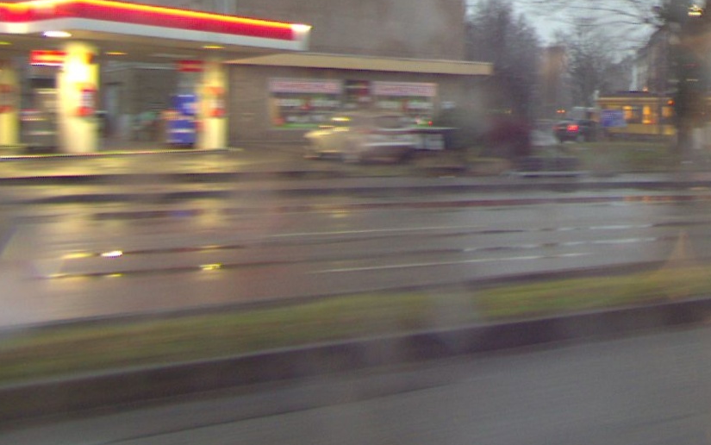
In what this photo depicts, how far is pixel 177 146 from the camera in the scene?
31.4 meters

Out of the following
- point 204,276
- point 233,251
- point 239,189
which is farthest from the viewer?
point 204,276

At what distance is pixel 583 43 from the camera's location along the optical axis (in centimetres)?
3316

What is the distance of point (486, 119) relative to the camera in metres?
24.7

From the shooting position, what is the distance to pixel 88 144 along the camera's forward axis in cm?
2942

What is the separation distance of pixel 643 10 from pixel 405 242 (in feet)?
71.1

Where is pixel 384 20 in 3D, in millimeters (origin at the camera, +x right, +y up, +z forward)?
(1412, 9845, 43057)

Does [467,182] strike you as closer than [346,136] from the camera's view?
Yes

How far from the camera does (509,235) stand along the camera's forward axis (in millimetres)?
10378

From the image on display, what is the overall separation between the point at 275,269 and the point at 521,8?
1266 centimetres

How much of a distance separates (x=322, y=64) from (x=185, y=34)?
14.4 m

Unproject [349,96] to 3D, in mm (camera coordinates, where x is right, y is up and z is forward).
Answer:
(-290, 6016, 42727)

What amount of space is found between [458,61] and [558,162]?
75.2 ft

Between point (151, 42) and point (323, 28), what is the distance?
36.9ft

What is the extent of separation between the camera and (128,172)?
68.9 ft

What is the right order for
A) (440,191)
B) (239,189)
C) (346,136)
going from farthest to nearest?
(346,136) → (440,191) → (239,189)

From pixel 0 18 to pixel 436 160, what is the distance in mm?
13651

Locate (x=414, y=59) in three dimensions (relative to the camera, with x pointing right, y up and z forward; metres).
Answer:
(3.00, 7.99, 43.58)

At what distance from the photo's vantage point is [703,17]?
27346mm

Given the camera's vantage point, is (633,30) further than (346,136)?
Yes

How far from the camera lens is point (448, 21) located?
44.7 meters

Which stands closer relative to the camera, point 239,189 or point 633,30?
point 239,189

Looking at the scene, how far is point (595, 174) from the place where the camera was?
23.2m
